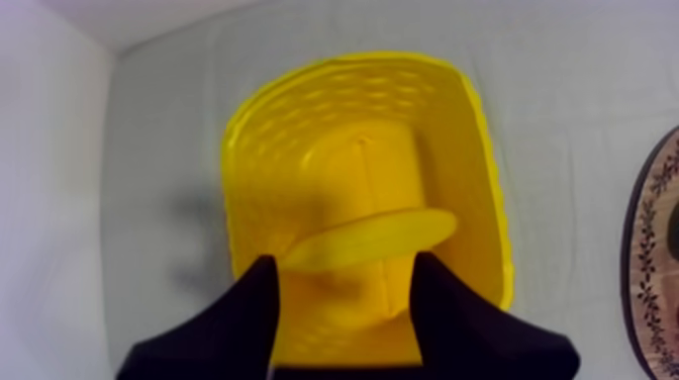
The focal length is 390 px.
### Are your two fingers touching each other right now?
No, they're apart.

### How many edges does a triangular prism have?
Nine edges

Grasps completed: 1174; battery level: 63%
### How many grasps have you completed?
1174 grasps

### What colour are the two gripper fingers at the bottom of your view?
The gripper fingers are black.

### How much distance lies between the yellow basket near (465,141) and the spot at pixel (197,184), point to point, in m? A rough figure will do.
About 0.29 metres

### Depth estimate for the spot at pixel (440,82), please. Answer in m. A rough figure will do.
About 0.26 metres

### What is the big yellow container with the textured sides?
A basket.

### Would the spot at pixel (261,203) be farther from the viewpoint than the yellow basket near (465,141)? Write 1 for yes and 0 for no.
1

